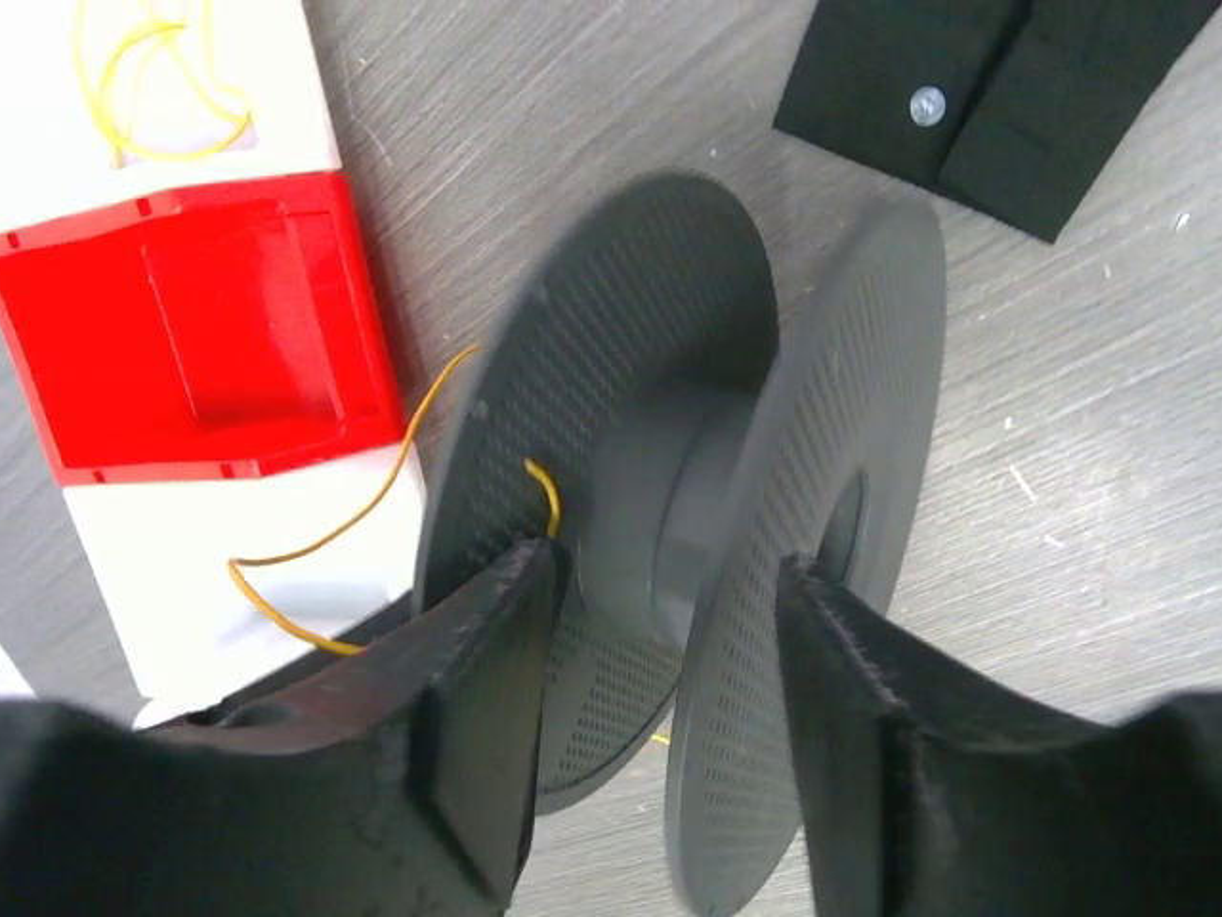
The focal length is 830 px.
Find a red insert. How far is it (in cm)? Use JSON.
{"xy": [184, 306], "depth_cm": 44.5}
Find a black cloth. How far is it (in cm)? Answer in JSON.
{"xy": [1049, 67], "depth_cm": 26.2}
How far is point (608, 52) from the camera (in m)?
0.321
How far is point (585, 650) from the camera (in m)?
0.216
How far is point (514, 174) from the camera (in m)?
0.353
